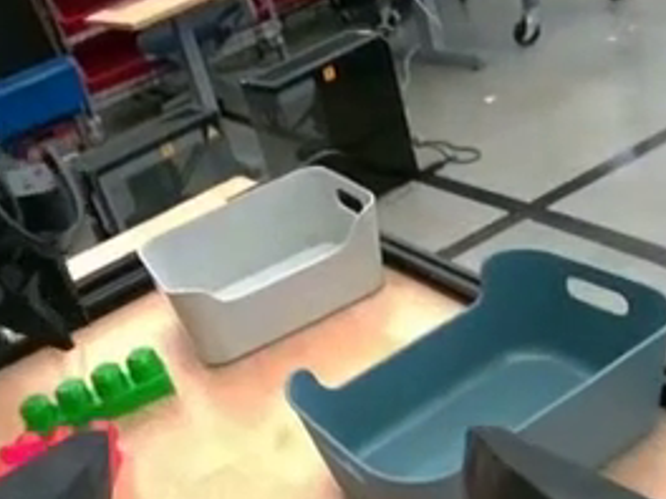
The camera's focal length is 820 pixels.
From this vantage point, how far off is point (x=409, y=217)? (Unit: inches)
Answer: 113 inches.
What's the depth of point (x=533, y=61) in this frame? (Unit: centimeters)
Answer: 388 centimeters.
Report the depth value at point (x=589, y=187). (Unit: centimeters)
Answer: 274 centimeters.
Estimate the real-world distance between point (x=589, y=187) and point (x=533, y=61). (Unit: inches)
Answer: 52 inches.
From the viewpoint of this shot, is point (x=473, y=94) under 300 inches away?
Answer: Yep.
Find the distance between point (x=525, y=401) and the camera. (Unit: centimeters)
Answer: 55 centimeters.
